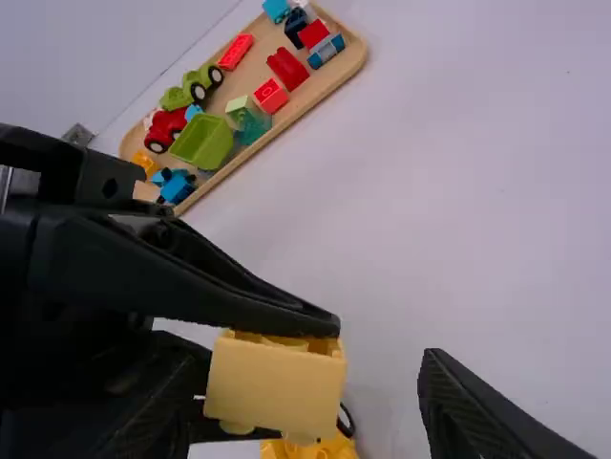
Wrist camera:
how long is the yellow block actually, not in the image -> 0.032 m.
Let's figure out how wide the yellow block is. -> 0.023 m.
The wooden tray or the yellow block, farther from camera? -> The wooden tray.
